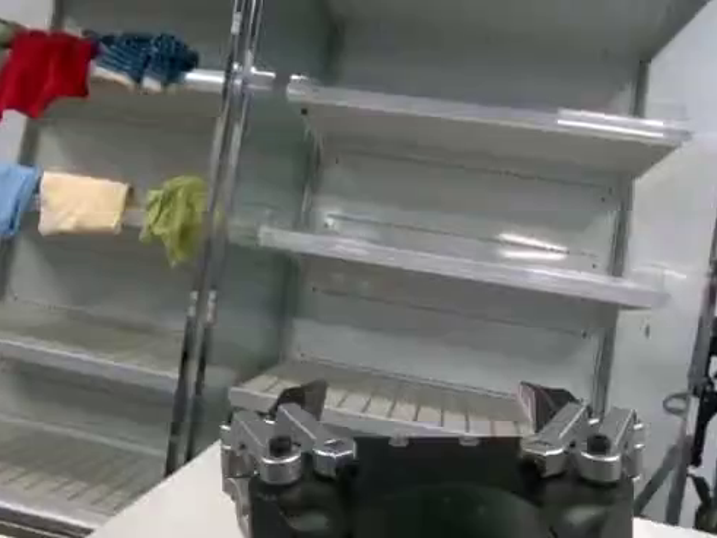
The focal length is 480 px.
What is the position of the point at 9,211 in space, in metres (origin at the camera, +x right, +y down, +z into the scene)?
(-0.818, -0.135, 1.196)

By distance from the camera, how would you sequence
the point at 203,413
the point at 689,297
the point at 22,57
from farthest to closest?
the point at 22,57, the point at 203,413, the point at 689,297

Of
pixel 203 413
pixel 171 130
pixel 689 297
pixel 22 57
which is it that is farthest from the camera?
pixel 171 130

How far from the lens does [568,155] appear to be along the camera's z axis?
1.182 m

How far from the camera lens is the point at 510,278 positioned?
0.995 metres

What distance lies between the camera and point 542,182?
1368 millimetres

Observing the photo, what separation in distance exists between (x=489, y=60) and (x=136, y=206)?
1.063 metres

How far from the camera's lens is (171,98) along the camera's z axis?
125.7cm

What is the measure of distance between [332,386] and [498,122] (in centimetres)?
75.0

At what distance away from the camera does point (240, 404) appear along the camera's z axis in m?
1.104

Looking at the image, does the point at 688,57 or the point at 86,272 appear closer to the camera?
the point at 688,57

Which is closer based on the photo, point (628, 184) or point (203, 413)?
point (203, 413)

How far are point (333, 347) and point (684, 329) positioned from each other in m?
0.902

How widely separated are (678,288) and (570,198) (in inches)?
18.93

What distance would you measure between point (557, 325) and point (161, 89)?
1.185 m

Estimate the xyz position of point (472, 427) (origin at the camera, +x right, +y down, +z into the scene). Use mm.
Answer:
(260, 360, 1071)

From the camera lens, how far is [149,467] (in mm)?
1446

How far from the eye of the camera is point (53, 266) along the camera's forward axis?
1624mm

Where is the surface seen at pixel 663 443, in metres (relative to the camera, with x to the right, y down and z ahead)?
(0.609, 0.349, 0.906)

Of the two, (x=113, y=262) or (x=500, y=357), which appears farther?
(x=113, y=262)

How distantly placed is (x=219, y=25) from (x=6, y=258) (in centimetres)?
101.5

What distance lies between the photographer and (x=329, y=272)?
144.7cm

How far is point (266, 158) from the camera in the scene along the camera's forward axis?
114.1 cm
